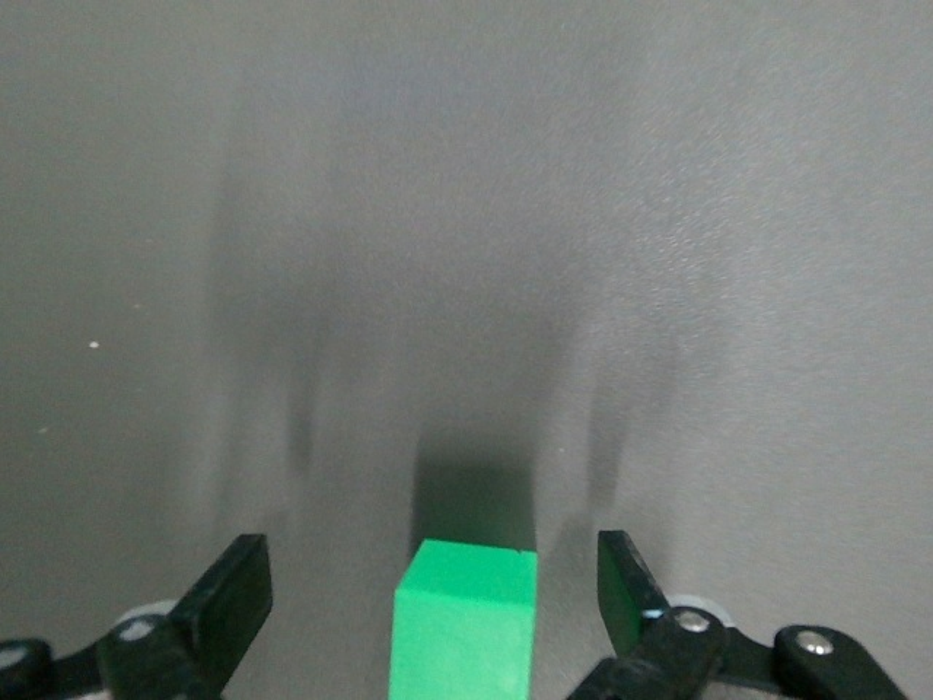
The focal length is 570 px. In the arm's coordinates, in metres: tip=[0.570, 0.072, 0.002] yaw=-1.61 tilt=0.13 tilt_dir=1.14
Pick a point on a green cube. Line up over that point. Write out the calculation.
Green cube: pixel (464, 597)
Spot straight below the gripper: (435, 569)
Gap right in the picture ≈ 0.012 m
Gap up in the picture ≈ 0.003 m
Picture right, in the arm's axes = (cos(yaw), sin(yaw)) = (cos(-1.61), sin(-1.61)) = (-0.039, -0.999)
Picture up, in the arm's axes = (-sin(yaw), cos(yaw)) = (0.999, -0.039)
Move = gap right × picture right + gap up × picture up = 0.012 × (-0.039, -0.999) + 0.003 × (0.999, -0.039) = (0.003, -0.012) m
Target = tip + move = (0.570, 0.072) + (0.003, -0.012) = (0.573, 0.060) m
Length of the move = √(0.003² + (-0.012)²) = 0.012 m
Lined up before the move (within 0.02 m)? 0.012 < 0.02, so yes
